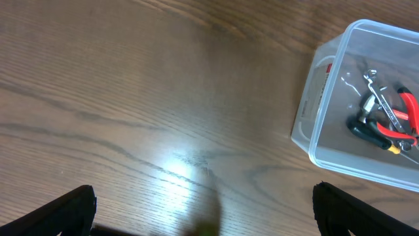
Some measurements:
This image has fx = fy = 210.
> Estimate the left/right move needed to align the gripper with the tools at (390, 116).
12.0 inches right or so.
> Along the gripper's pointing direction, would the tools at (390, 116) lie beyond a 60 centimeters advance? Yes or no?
No.
